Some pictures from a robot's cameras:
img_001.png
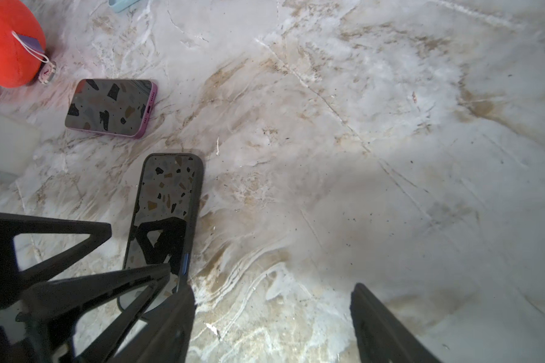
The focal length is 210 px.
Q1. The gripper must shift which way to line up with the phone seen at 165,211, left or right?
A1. Left.

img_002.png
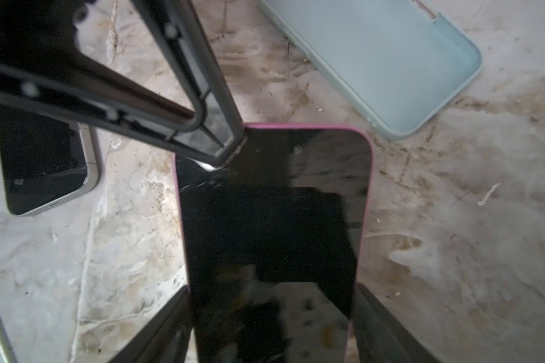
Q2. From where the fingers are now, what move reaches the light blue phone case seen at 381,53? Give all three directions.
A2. Right: 2.9 inches; up: 3.8 inches; forward: 3.9 inches.

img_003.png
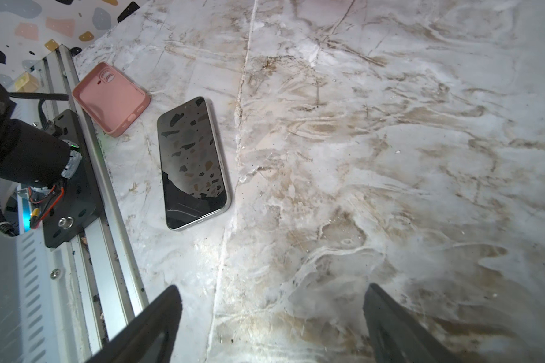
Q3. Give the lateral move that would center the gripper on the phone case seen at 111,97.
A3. Left: 9.7 inches.

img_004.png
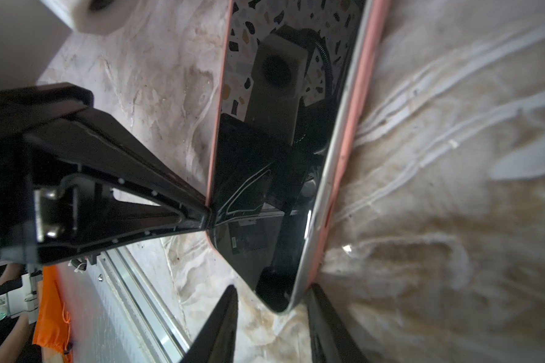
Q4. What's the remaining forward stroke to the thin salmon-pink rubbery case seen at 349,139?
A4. 0.5 inches.

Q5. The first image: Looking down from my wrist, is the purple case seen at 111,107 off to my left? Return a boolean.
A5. True

